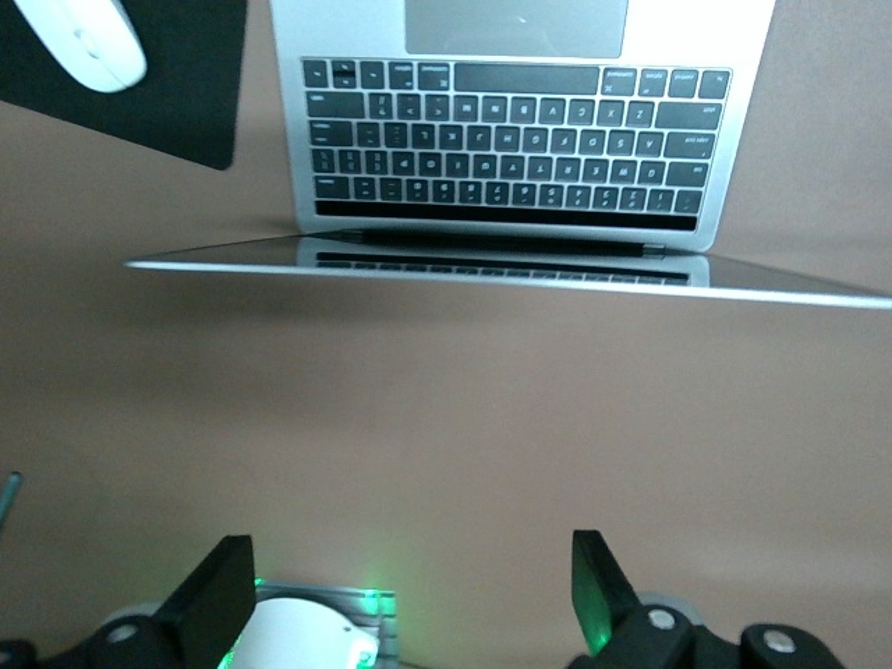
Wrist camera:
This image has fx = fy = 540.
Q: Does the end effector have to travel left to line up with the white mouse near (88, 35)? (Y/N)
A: Y
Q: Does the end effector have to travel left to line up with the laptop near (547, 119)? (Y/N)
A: N
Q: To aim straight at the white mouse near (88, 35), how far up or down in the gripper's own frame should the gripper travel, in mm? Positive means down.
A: -239
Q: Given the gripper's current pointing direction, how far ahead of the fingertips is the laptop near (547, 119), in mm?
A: 205
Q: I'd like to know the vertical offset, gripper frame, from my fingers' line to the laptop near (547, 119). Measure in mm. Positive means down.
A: -190
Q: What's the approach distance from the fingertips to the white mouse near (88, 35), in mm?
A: 195
